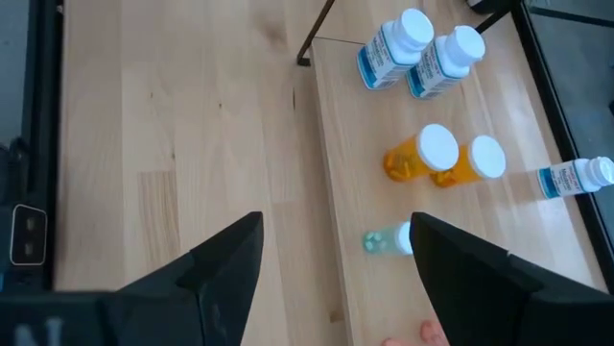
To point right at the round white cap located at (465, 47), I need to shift 154 mm right and 63 mm up.
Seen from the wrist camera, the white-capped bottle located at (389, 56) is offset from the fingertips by 75 mm right.
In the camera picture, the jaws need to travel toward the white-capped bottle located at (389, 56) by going up.
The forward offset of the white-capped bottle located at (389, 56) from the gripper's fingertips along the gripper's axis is 244 mm.
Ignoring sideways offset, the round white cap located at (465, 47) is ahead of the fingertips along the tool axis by 246 mm.
